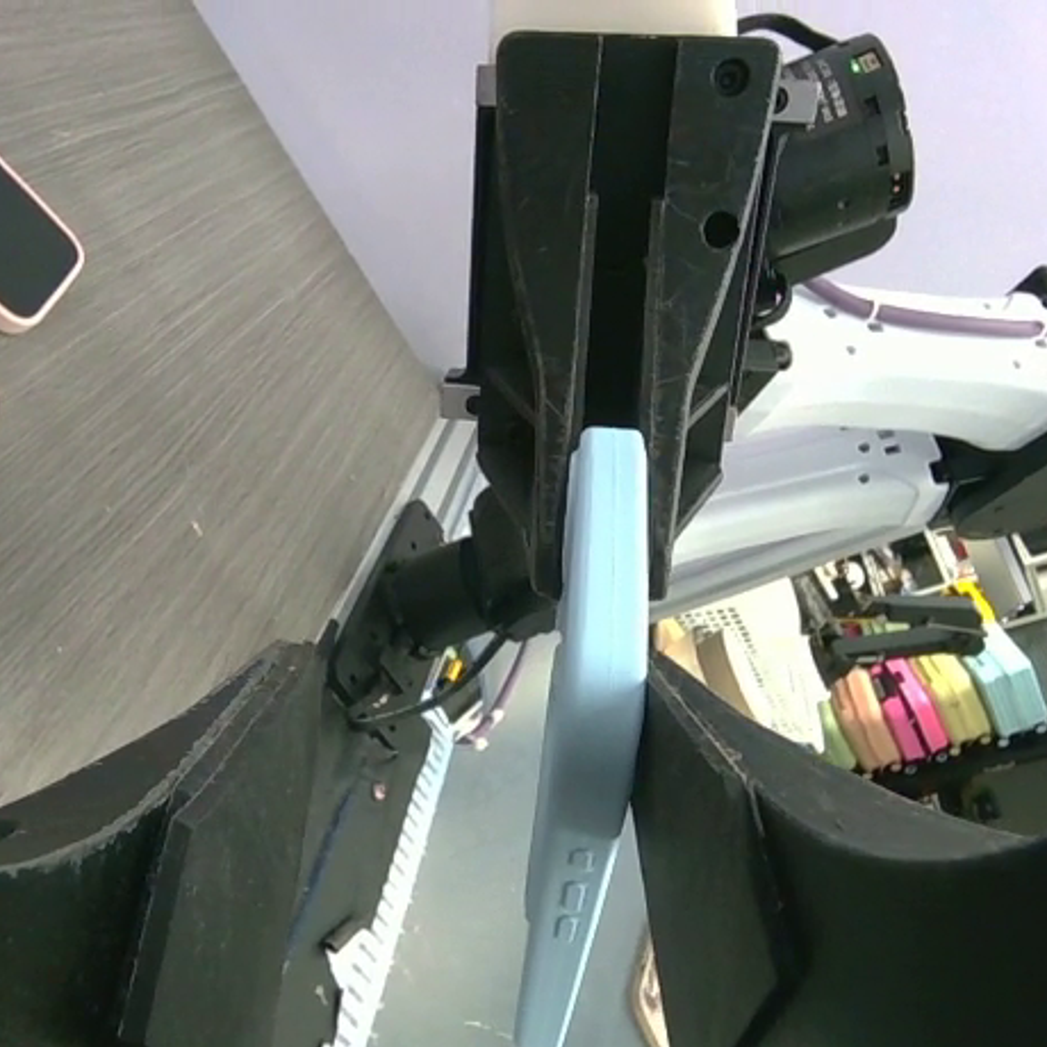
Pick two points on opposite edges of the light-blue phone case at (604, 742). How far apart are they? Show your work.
Physical span ≈ 1.3 cm
Edge pixels: (546, 736), (639, 746)
Span in pixels = √((639 - 546)² + (746 - 736)²) = 94 px
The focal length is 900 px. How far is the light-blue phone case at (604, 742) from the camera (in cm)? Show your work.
Depth = focal length · physical span / span in pixels = 900 · 1.3 / 94 = 12.4 cm
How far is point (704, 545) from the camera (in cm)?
50.5
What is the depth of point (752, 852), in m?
0.08
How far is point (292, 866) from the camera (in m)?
0.13
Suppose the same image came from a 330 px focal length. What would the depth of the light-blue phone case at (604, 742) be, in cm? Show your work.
Depth = focal length · physical span / span in pixels = 330 · 1.3 / 94 = 4.6 cm
